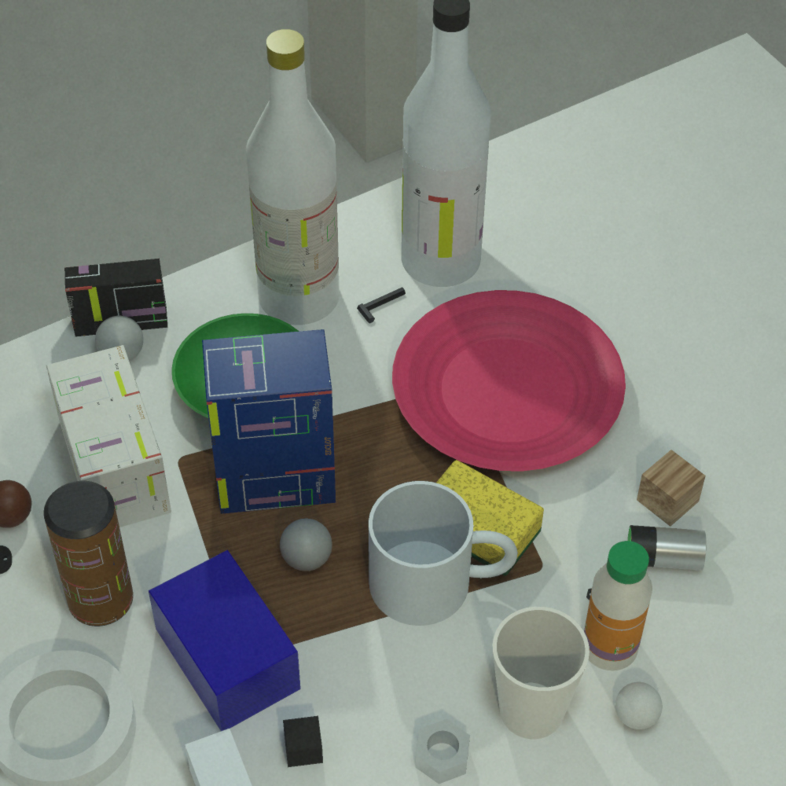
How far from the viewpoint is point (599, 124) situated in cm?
173.8

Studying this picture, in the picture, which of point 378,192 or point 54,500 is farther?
point 378,192

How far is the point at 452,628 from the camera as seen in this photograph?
1.367 metres

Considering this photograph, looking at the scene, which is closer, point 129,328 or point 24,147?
point 129,328

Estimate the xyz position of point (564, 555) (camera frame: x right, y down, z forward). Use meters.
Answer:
(0.142, 0.135, 1.411)

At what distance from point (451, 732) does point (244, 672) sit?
163 mm

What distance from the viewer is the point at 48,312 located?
2.699m

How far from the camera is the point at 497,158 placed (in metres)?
1.706

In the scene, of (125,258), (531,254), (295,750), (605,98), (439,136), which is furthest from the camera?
(125,258)

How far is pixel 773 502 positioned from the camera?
1.446 metres

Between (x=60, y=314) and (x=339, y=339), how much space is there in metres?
1.238

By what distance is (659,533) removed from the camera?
1.386 meters

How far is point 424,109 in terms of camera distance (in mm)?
1447

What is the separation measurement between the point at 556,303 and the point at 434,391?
147mm

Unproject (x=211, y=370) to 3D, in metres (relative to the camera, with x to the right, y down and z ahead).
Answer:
(-0.142, -0.018, 1.331)

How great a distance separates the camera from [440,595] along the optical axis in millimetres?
1338

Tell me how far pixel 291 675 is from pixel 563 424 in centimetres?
34.9

